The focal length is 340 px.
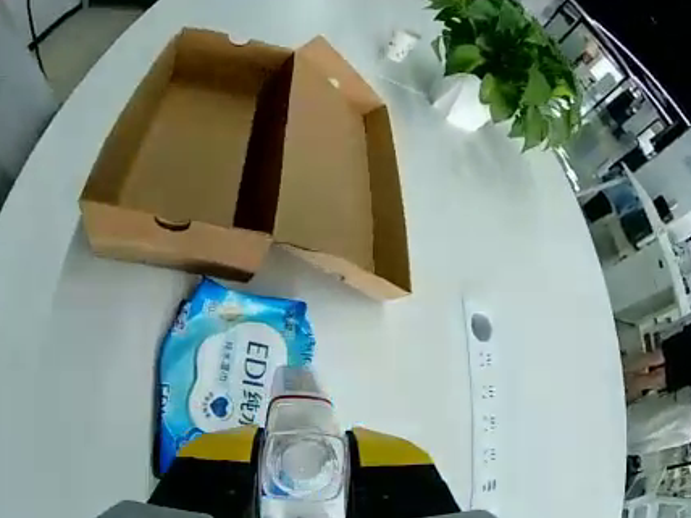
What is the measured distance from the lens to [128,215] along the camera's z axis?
0.680 feet

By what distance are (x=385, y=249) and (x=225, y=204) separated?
0.591 ft

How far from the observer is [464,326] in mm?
420

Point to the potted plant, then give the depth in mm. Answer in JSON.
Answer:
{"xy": [501, 62], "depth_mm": 482}

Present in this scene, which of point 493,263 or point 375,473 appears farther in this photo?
point 493,263

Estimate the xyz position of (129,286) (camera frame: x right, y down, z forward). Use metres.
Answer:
(-0.192, 0.024, 0.262)

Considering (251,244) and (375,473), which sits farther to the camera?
(251,244)

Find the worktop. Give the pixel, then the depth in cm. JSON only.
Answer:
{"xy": [486, 241], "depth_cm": 52.4}

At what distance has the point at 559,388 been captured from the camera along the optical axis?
472 mm

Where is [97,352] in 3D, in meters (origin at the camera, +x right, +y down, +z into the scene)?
(-0.206, 0.079, 0.224)

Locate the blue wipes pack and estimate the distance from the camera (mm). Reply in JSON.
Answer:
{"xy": [228, 368], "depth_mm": 242}

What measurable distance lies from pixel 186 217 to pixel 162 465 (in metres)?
0.233

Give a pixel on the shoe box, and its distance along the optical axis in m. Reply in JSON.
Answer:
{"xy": [252, 160], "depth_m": 0.384}

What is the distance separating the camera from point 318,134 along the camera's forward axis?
352 millimetres

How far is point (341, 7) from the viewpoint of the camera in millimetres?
760

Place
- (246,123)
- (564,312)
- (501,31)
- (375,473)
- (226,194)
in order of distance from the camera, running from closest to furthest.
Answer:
(375,473), (226,194), (246,123), (501,31), (564,312)

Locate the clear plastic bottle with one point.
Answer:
(299,449)

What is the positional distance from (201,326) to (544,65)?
2.113 ft

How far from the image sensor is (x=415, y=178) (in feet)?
1.661

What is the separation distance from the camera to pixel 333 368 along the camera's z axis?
31.7 centimetres

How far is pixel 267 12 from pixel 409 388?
29.77 inches

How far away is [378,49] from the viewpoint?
692 mm
